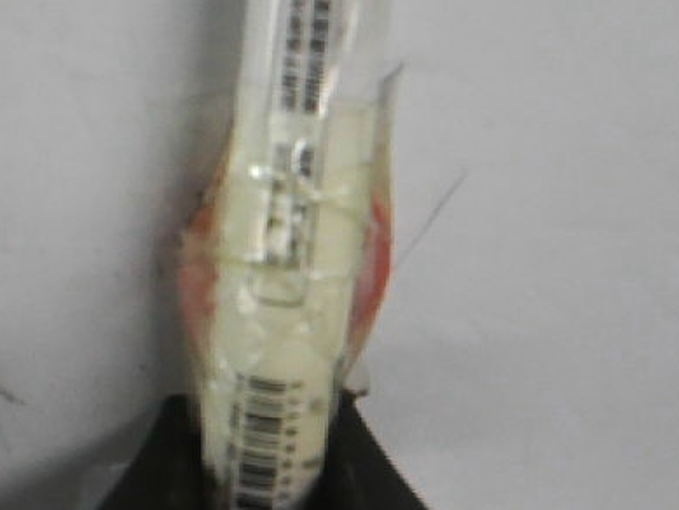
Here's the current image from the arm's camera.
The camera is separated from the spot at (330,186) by 88 mm.
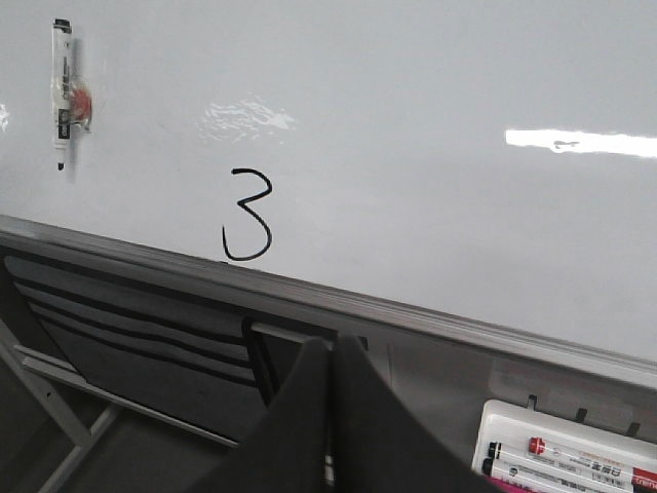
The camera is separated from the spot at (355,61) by 369 mm.
